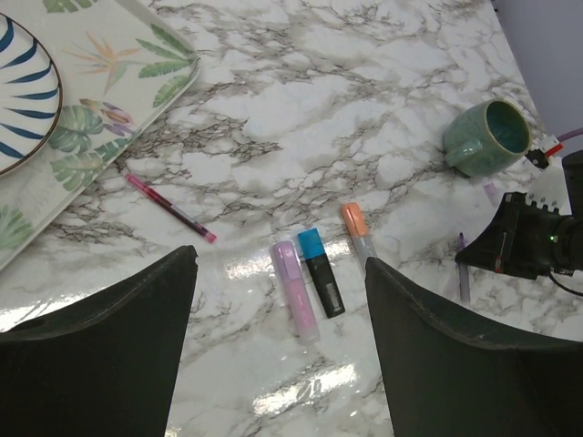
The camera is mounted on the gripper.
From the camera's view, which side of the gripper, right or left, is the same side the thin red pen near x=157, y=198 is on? left
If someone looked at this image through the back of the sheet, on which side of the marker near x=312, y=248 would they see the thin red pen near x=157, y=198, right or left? right
